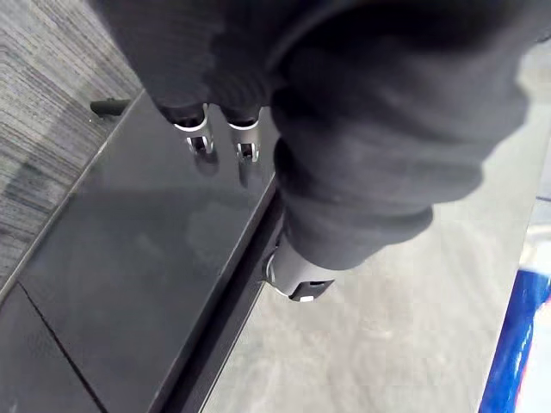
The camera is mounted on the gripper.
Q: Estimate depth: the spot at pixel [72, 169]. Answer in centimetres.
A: 60.0 cm
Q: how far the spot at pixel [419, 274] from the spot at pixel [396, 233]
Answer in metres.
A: 0.120 m
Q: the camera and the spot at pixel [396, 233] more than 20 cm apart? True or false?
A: false
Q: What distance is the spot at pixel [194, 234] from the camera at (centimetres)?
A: 25.5 cm
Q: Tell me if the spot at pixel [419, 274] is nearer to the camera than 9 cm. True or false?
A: false
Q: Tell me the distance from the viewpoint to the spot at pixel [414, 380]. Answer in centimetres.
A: 15.2 cm
